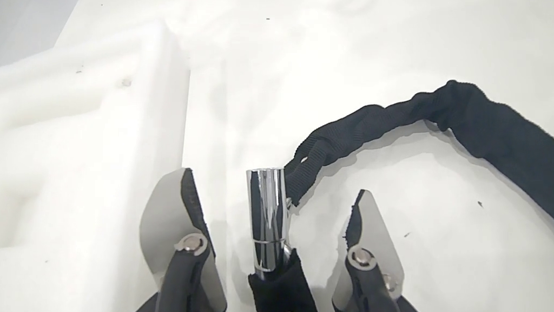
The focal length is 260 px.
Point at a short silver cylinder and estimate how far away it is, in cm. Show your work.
Position in the image: (266, 195)
Opposite edges: (265, 169), (273, 272)
Size in pixels = √((273 − 265)² + (272 − 169)²) = 103 px
True size ≈ 4.6 cm
Depth = focal length × true size ÷ size in pixels = 260 × 4.6 ÷ 103 = 11.6 cm
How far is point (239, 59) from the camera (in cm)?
22.7
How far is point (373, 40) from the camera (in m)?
0.214
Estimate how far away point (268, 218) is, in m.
0.114
